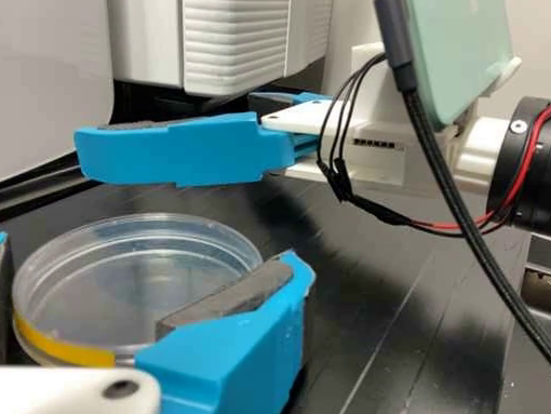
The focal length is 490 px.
How far from the camera would you say pixel <134, 70> is?
0.385m
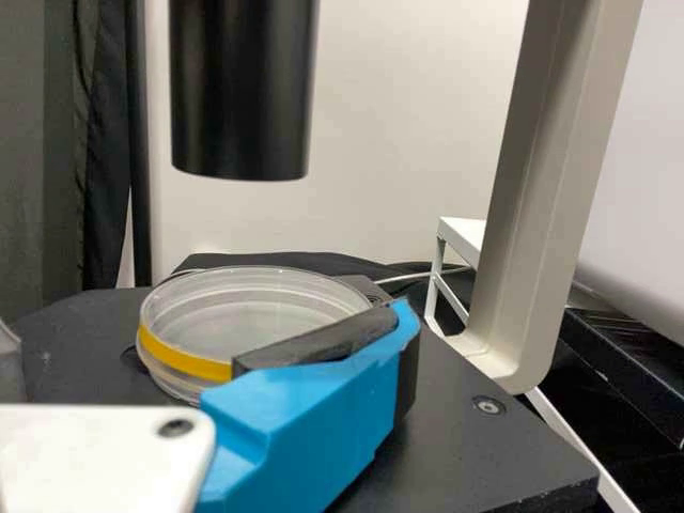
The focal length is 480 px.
How far from the camera would you say pixel <647, 362> is?
0.248m
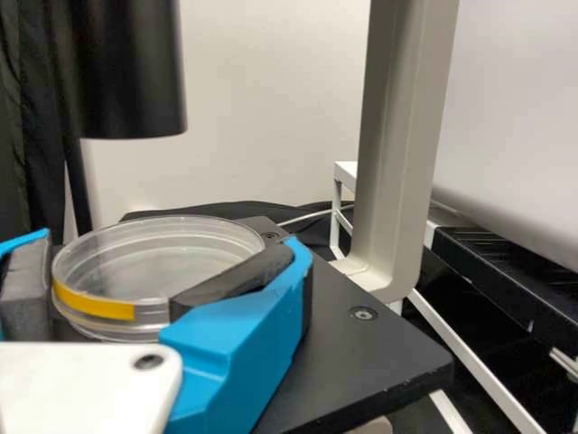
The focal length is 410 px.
How far from the camera would you say pixel <192, 141> is?
0.744m
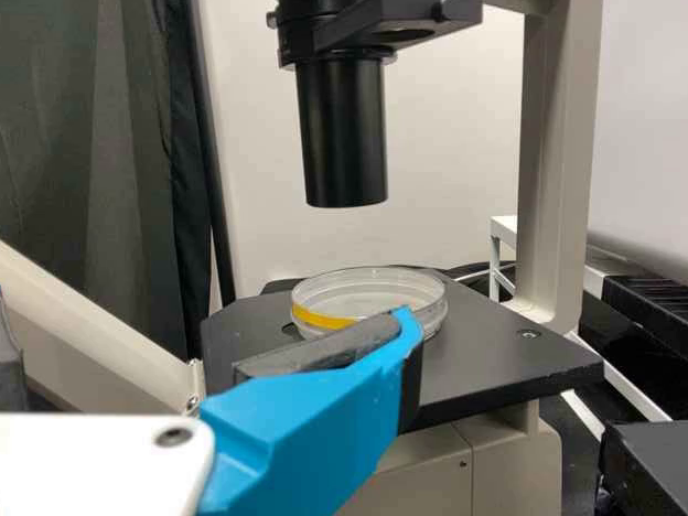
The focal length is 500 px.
How far from the camera would you say pixel <550, 280> is?
0.299m
